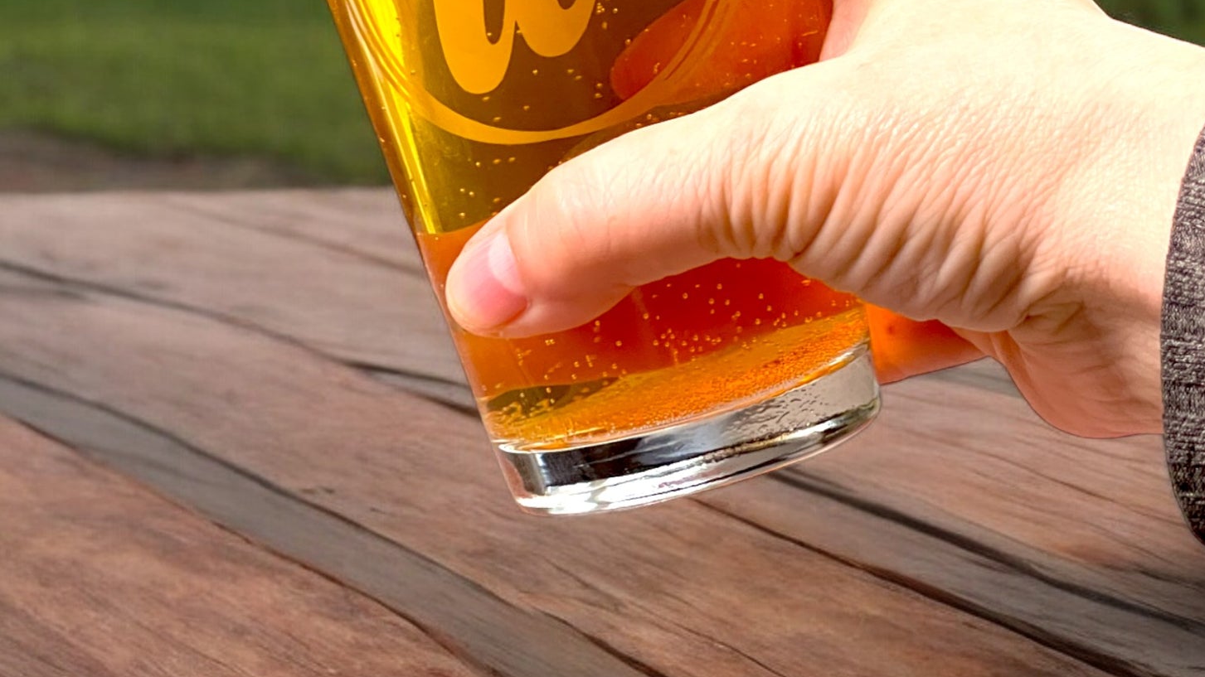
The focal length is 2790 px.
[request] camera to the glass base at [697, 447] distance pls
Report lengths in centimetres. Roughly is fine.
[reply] 43
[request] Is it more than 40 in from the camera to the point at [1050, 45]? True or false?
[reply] false
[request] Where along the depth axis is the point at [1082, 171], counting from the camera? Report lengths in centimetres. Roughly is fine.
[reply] 43
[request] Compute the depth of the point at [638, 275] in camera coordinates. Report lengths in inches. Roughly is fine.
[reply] 17
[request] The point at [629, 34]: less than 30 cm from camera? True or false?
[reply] false
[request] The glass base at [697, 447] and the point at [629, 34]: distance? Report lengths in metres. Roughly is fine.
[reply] 0.07
